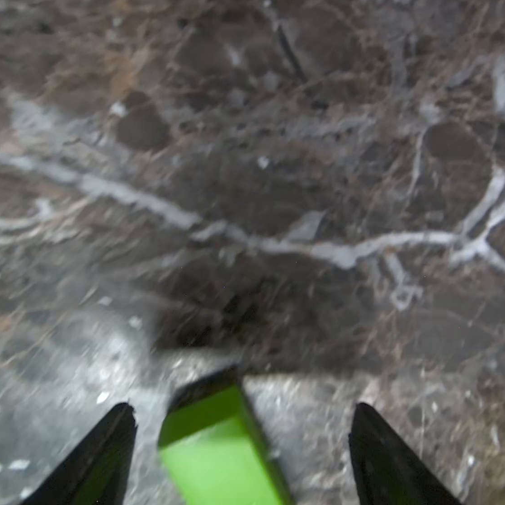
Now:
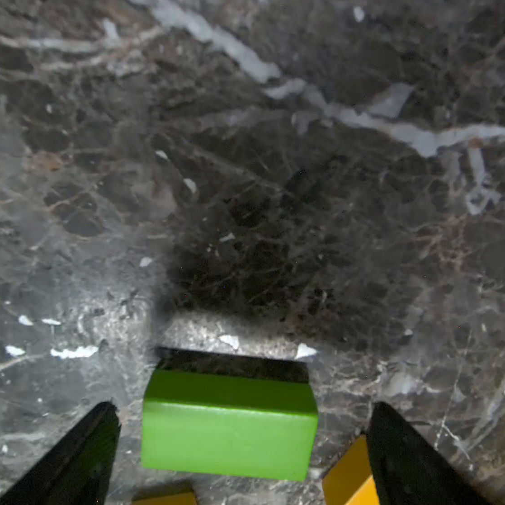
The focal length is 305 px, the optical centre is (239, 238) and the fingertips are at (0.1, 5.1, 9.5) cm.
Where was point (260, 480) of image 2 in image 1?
out of view
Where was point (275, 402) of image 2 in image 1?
out of view
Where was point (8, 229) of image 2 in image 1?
out of view
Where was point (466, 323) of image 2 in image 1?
[417, 404]
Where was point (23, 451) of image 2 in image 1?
out of view
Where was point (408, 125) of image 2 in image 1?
[325, 244]
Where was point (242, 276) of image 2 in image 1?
[196, 395]
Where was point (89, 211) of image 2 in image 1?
[43, 360]
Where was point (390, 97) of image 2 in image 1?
[304, 224]
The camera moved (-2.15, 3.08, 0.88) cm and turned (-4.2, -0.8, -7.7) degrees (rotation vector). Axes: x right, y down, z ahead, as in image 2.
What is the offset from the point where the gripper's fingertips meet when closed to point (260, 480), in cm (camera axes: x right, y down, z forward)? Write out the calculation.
Same point in image 1: out of view, so can't triangulate
Depth by eye: about 13.1 cm
Right of the camera: about 0.9 cm
Down from the camera: about 9.7 cm
From the fingertips = (right, down, depth) - fingertips = (0.9, 9.7, 13.1) - (0.1, 5.1, 9.5) = (0.8, 4.6, 3.6) cm
Between the fingers? no
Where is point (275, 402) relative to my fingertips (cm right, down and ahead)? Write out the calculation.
Same point in image 1: out of view, so can't triangulate
Depth by eye: about 10.7 cm
Right of the camera: about 1.3 cm
Down from the camera: about 5.4 cm
From the fingertips = (right, down, depth) - fingertips = (1.3, 5.4, 10.7) - (0.1, 5.1, 9.5) = (1.2, 0.3, 1.2) cm
Between the fingers? maybe
